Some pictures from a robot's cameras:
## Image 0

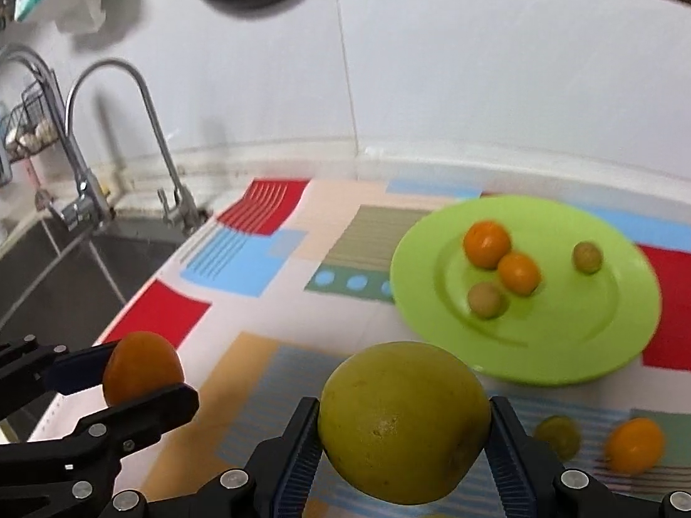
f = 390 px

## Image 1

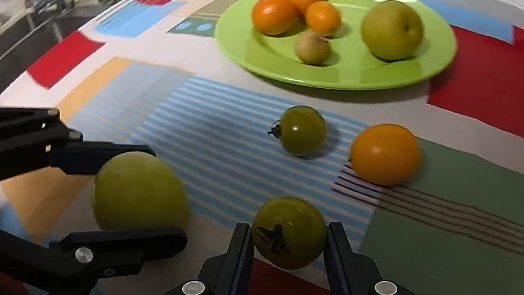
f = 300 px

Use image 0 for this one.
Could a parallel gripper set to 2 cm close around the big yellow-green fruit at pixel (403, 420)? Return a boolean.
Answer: false
